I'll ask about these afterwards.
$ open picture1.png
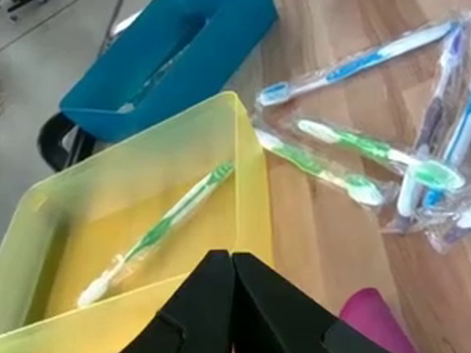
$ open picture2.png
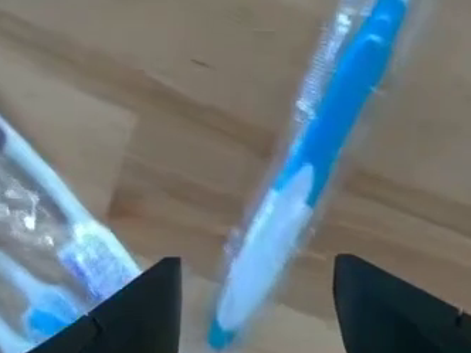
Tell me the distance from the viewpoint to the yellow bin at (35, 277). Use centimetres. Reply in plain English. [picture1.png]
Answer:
The yellow bin at (35, 277) sits 49.4 cm from the camera.
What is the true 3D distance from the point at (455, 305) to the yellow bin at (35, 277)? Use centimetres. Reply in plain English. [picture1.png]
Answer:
The distance from the point at (455, 305) to the yellow bin at (35, 277) is 37.8 cm.
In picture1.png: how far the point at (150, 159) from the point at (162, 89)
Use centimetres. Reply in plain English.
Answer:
A straight line from the point at (150, 159) to the point at (162, 89) would be 9.0 cm long.
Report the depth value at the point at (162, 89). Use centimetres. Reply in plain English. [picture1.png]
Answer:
From the lens, the point at (162, 89) is about 55.2 cm away.
